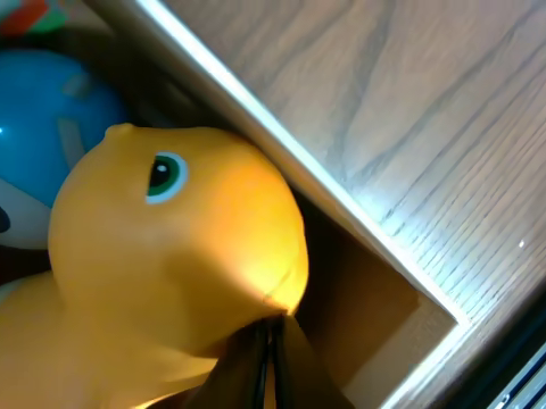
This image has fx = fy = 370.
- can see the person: false
- yellow duck-like toy in view: true
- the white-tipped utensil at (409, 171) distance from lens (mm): white-tipped utensil not visible
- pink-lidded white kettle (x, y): not found
